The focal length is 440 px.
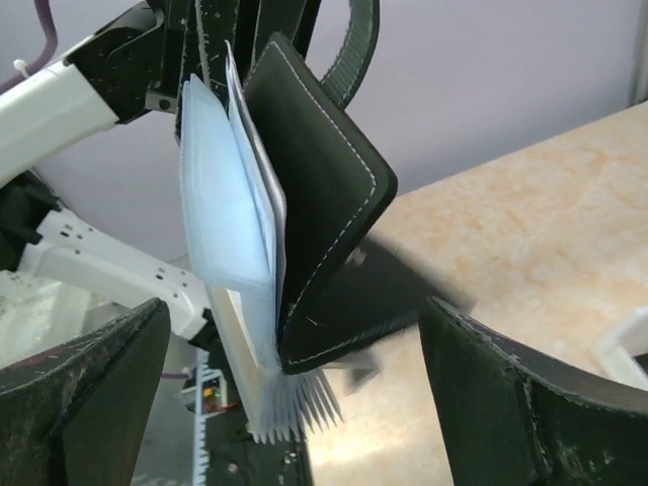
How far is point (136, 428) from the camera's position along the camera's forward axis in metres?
0.116

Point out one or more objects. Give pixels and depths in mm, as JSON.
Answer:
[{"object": "holder", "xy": [327, 203], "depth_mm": 115}]

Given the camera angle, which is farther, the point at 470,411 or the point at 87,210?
the point at 87,210

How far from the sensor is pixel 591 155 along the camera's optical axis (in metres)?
0.712

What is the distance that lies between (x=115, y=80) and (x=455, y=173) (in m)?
0.672

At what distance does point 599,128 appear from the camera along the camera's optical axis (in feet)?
2.478

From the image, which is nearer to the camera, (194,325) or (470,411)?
(470,411)

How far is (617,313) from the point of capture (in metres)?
0.515

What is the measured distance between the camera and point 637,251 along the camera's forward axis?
1.851ft

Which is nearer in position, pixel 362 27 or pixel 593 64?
pixel 362 27

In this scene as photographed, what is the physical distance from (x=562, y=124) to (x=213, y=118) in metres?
0.842

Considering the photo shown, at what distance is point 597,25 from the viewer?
0.719 m

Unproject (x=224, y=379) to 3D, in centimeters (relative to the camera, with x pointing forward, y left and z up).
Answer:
(58.9, 13.6, -18.5)

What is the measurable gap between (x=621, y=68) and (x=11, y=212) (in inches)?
36.72

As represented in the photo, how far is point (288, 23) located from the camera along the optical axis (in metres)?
0.199

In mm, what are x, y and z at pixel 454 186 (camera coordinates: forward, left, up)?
(762, -223, 96)

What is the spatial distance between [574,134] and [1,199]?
2.731ft

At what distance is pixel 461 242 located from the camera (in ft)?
2.181
